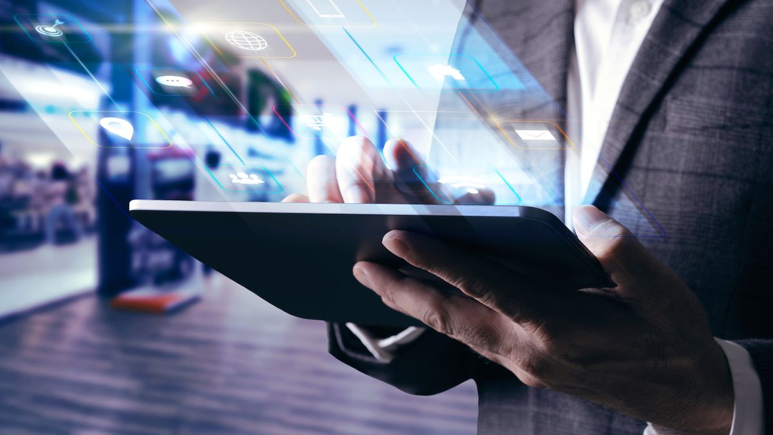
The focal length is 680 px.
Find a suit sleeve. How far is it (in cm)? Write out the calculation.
Pixel: (410, 361)
Edge pixels: (329, 348), (473, 372)
Apparent size = √((473 - 329)² + (372 - 348)²) = 146 px
Actual size ≈ 10.4 cm
Distance from the camera = focal length · actual size / apparent size = 680 · 10.4 / 146 = 48.4 cm
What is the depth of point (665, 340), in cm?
34.5
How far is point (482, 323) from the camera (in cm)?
35.3
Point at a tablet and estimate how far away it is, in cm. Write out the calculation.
Pixel: (353, 234)
Edge pixels: (133, 215), (596, 261)
Apparent size = √((596 - 133)² + (261 - 215)²) = 465 px
Actual size ≈ 20.7 cm
Distance from the camera = focal length · actual size / apparent size = 680 · 20.7 / 465 = 30.3 cm
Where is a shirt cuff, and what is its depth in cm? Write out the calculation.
Pixel: (383, 345)
Edge pixels: (346, 326), (414, 338)
Apparent size = √((414 - 346)² + (338 - 326)²) = 69 px
Actual size ≈ 4.9 cm
Distance from the camera = focal length · actual size / apparent size = 680 · 4.9 / 69 = 48.3 cm
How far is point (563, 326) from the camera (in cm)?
32.1
